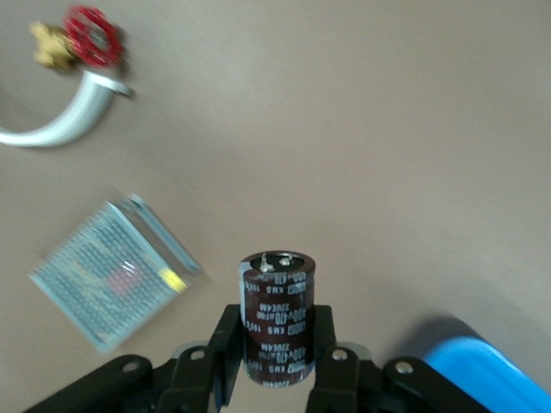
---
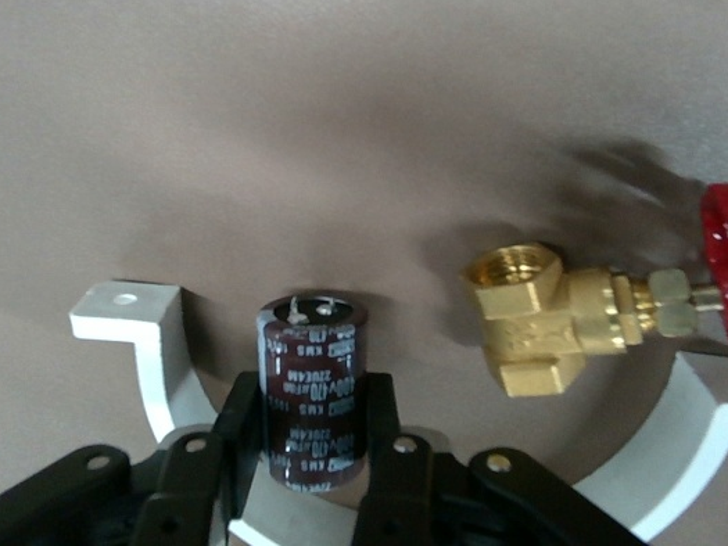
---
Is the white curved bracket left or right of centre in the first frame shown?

Left.

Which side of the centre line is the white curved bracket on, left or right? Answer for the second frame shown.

Right.

